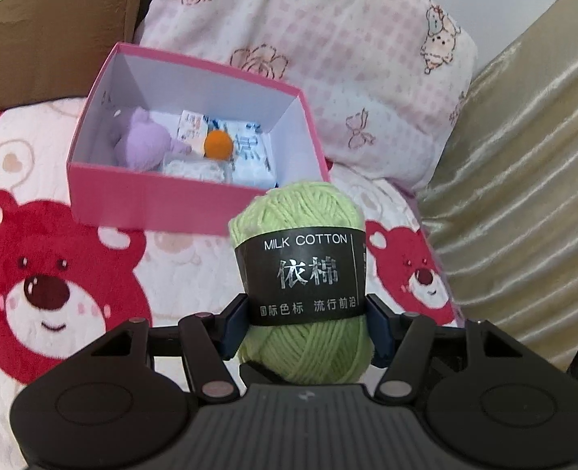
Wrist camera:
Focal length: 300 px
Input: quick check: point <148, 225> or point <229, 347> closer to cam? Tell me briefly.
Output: point <229, 347>
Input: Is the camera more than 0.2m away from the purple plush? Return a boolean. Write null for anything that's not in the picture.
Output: True
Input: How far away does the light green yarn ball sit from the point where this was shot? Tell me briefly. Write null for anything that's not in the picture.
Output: Roughly 0.134m from the viewpoint.
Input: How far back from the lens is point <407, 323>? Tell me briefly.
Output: It's roughly 0.099m from the lens.
